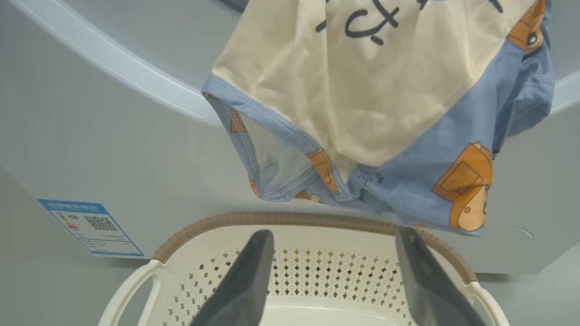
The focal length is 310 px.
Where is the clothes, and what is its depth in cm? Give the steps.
Position in the image: (367, 87)
Edge pixels: (203, 95), (552, 97)
Apparent size = sqrt((552 - 203)^2 + (97 - 95)^2) = 349 px
True size ≈ 20.0 cm
Distance = focal length * true size / apparent size = 310 * 20.0 / 349 = 17.8 cm
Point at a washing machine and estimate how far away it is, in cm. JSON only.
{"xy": [48, 119], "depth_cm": 22.5}
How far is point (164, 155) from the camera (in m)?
0.248
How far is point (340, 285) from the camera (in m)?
0.373
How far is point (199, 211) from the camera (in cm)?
30.5
